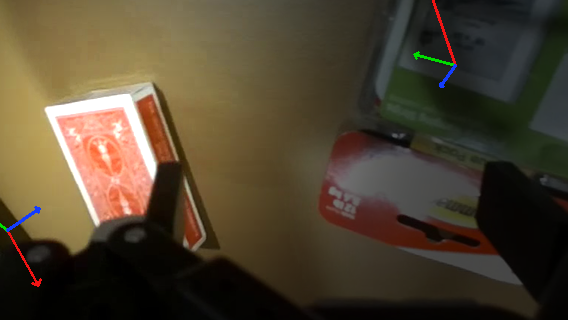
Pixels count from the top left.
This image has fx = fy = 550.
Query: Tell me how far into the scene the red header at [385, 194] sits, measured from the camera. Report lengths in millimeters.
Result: The distance between the lens and the red header at [385, 194] is 234 millimeters.
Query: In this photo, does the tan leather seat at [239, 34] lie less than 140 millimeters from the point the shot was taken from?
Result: no
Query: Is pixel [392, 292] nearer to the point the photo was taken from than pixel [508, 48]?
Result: no
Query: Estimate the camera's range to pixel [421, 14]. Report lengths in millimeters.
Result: From the viewpoint of this photo, pixel [421, 14] is 184 millimeters away.
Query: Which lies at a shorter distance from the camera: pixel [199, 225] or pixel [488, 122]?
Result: Of pixel [199, 225] and pixel [488, 122], the camera is closer to pixel [488, 122].
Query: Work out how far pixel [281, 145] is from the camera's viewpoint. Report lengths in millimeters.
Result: Pixel [281, 145] is at a depth of 258 millimeters.
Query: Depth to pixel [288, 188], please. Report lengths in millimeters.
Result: From the look of it, pixel [288, 188] is 272 millimeters from the camera.
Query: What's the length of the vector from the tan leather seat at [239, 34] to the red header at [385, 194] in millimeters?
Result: Measured in 3D, the distance from the tan leather seat at [239, 34] to the red header at [385, 194] is 92 millimeters.
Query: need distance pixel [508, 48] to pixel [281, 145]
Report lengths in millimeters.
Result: As the crow flies, pixel [508, 48] to pixel [281, 145] is 112 millimeters.
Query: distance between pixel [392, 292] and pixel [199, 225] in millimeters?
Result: Going straight from pixel [392, 292] to pixel [199, 225] covers 105 millimeters.
